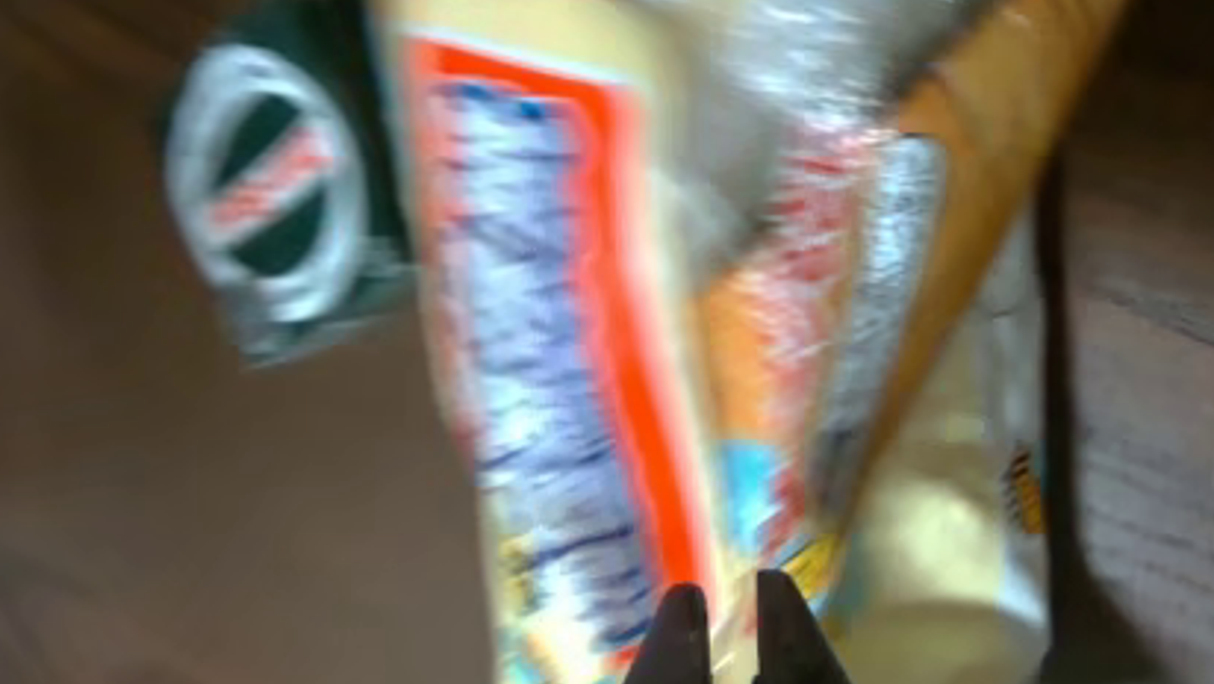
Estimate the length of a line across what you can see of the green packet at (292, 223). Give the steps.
Physical size ≈ 6.5 cm
Opposite edges: (242, 13), (321, 342)
Size in the image = √((321 - 242)² + (342 - 13)²) = 338 px
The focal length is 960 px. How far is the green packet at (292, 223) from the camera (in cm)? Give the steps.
Distance = focal length × physical size / size in the image = 960 × 6.5 / 338 = 18.5 cm
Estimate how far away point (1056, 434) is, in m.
0.142
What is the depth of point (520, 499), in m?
0.127
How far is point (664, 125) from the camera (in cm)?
9.7
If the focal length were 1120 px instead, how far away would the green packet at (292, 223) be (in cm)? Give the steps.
Distance = focal length × physical size / size in the image = 1120 × 6.5 / 338 = 21.5 cm
